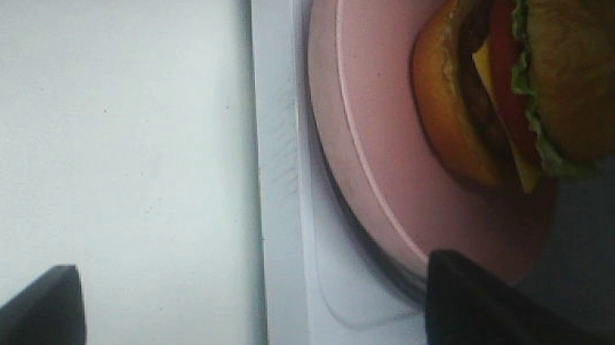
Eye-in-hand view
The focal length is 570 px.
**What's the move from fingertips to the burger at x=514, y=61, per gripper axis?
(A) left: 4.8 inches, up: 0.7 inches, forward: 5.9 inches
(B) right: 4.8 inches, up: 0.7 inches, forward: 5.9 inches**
B

